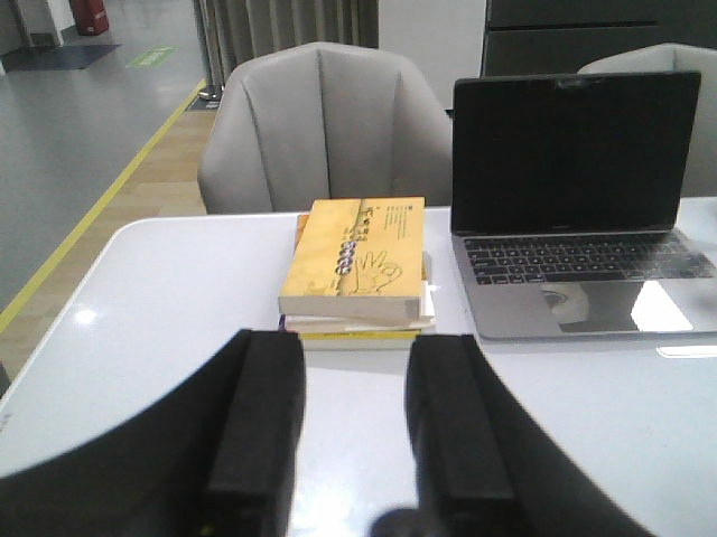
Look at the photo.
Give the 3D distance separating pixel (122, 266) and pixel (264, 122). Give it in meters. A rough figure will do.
0.42
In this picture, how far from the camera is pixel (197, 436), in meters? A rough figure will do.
0.07
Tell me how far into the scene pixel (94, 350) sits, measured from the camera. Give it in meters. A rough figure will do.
0.59
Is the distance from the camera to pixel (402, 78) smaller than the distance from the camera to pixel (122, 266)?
no
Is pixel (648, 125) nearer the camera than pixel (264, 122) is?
yes
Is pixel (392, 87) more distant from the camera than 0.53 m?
yes
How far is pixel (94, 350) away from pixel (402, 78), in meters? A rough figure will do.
0.72
